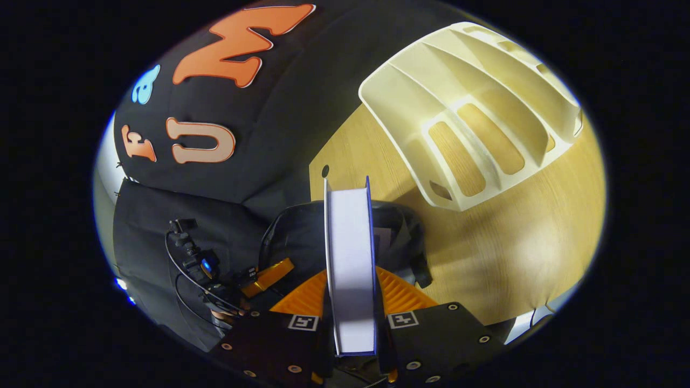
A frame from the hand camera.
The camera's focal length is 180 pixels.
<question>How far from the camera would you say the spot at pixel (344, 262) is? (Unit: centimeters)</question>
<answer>12.3 centimeters, roughly.</answer>
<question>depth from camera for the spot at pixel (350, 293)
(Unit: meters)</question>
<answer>Looks like 0.116 meters.</answer>
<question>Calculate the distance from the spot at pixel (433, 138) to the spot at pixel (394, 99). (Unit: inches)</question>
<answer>I get 5.3 inches.</answer>
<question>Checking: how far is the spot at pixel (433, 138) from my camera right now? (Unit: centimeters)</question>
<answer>It's about 31.9 centimeters away.</answer>
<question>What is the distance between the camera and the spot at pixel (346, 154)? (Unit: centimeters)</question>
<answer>Estimated at 57.9 centimeters.</answer>
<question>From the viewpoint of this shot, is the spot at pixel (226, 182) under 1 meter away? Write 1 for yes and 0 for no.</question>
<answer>1</answer>
